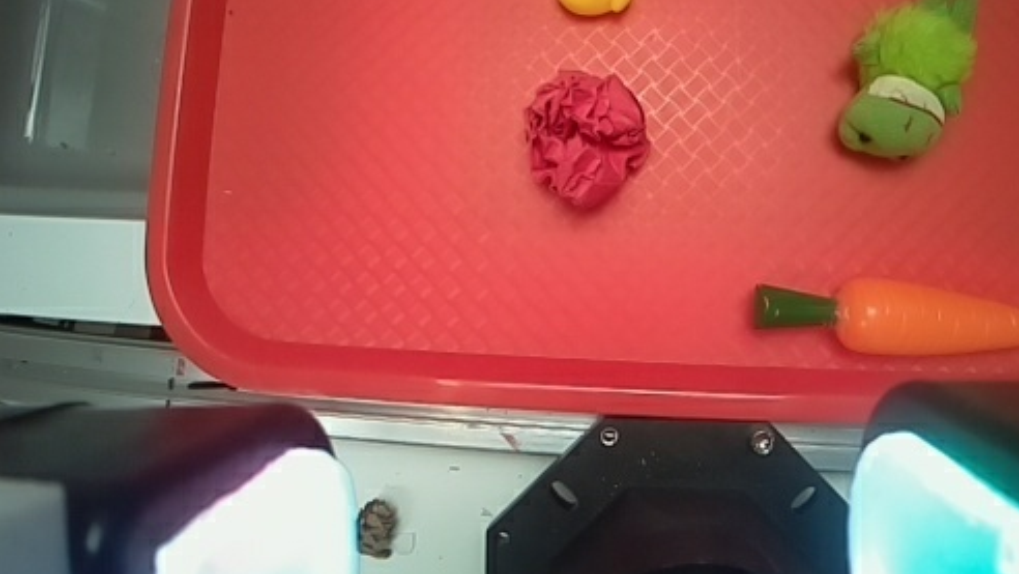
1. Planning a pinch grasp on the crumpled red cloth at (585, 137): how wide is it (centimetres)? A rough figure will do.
Approx. 5 centimetres
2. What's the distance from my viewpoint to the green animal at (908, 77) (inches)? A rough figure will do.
Approx. 10 inches
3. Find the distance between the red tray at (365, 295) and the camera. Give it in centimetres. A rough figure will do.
Approx. 28 centimetres
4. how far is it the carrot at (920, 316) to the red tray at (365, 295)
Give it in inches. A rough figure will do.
Approx. 9 inches
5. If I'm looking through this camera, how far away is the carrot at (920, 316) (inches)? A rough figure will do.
Approx. 10 inches
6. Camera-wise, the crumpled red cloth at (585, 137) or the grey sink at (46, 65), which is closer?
The crumpled red cloth
